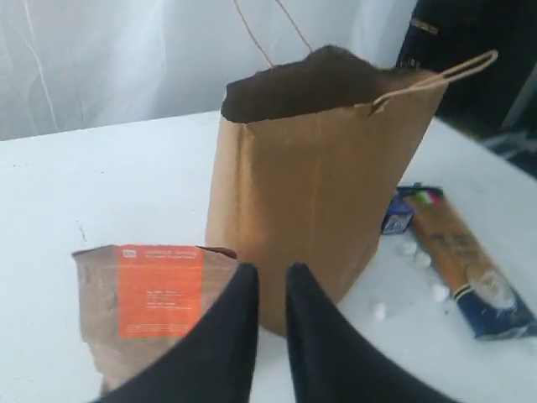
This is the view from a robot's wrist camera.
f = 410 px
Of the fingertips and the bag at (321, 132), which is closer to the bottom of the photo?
The fingertips
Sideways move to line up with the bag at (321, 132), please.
Right 42 millimeters
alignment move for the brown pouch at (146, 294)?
Left 98 millimeters; down 126 millimeters
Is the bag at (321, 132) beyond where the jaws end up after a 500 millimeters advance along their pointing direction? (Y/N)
N
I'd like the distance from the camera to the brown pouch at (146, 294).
329 millimeters
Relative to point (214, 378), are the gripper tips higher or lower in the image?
Higher
